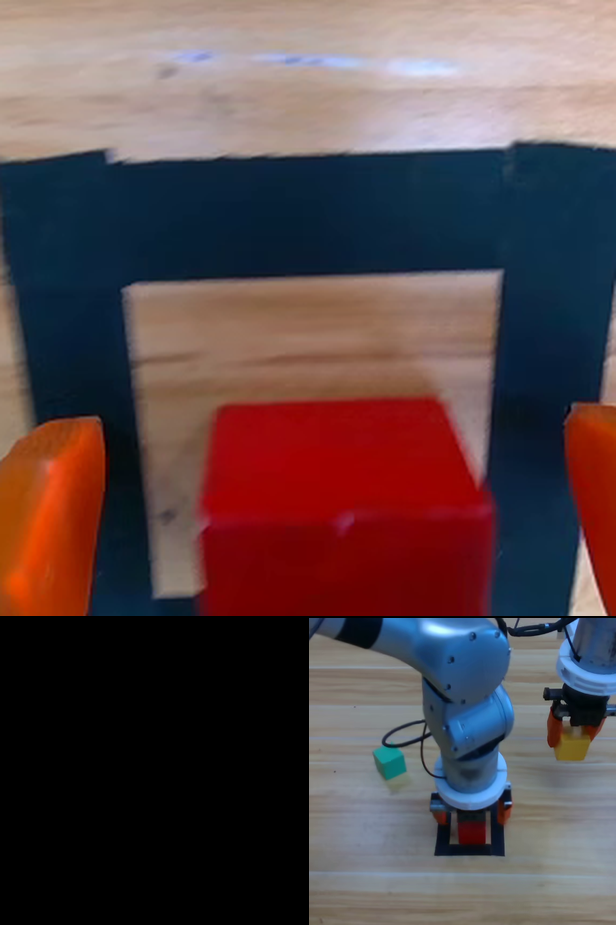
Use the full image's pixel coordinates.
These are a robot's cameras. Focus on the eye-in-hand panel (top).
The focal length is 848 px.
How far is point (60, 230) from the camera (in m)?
0.137
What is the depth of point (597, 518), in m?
0.129
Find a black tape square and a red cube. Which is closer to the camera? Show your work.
Black tape square: at (318, 215), depth ≈ 13.7 cm
Red cube: at (344, 520), depth ≈ 11.4 cm
Comparison: 11.4 < 13.7
Closer to the camera: red cube
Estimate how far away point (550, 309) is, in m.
0.143
